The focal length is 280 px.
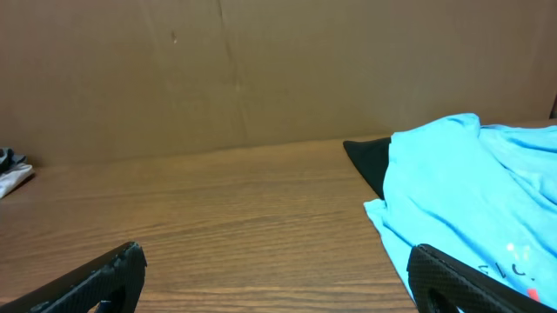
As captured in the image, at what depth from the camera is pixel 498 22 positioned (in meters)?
0.53

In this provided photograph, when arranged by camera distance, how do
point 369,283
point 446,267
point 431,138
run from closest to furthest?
point 446,267 < point 369,283 < point 431,138

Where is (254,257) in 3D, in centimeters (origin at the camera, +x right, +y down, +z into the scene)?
(-2.6, 12.4, 34.2)

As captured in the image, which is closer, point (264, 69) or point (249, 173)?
point (249, 173)

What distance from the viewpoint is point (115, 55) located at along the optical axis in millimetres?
558

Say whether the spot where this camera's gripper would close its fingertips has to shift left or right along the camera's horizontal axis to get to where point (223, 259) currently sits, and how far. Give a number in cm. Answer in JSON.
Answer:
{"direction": "left", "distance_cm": 6.4}

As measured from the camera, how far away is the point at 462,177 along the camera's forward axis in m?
0.41

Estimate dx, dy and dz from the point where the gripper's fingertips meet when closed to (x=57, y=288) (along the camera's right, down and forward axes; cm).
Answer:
(-4.8, -0.5, -3.3)

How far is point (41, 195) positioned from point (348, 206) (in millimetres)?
596

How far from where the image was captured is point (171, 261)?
35.3cm

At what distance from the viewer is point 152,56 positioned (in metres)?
0.56

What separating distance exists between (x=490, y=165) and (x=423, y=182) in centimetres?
10.0

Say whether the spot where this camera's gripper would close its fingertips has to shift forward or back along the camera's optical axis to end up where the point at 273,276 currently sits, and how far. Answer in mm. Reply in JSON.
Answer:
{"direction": "forward", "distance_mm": 219}

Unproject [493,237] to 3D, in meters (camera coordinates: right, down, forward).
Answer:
(0.234, 0.089, 0.300)

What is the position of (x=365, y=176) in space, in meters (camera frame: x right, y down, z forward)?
(0.148, 0.036, 0.467)

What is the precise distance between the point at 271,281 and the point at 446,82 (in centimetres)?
53.7

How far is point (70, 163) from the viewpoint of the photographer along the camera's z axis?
2.245 feet

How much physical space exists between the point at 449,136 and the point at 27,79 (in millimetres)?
850

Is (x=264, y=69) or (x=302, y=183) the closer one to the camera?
(x=302, y=183)

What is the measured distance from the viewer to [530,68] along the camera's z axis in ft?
1.86

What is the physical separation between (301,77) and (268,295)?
1.394ft

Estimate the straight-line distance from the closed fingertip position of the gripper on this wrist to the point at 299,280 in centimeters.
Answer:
23.3

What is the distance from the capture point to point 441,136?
0.52 metres

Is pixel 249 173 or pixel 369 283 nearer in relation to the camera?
pixel 369 283

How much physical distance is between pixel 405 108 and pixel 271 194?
363mm

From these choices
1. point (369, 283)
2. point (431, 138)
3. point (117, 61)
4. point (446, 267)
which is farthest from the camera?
point (117, 61)

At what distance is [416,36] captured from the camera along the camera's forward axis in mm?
542
